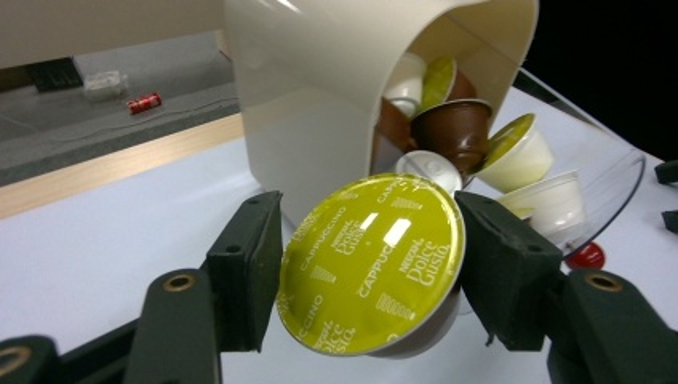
Let me check the distance from the point at (287,98) to the dispenser at pixel (319,96). Don't use digits.
four centimetres
Checking: how far is the capsule at pixel (371,260) from my camera right now? Don't use digits.
nine centimetres
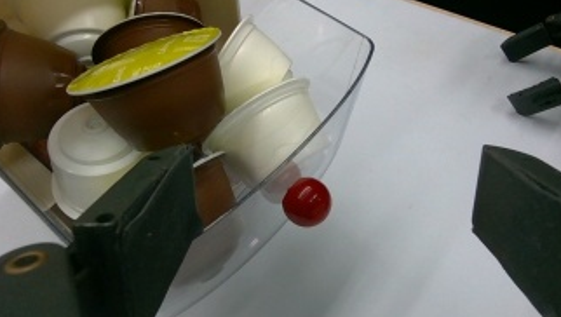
Let me check the distance from the yellow lid at pixel (147,61) to the small red knob at pixel (307,201). Don't use digits.
seven centimetres
Checking: how far is the small red knob at pixel (307,201) from my camera right now? Don't use digits.
thirteen centimetres
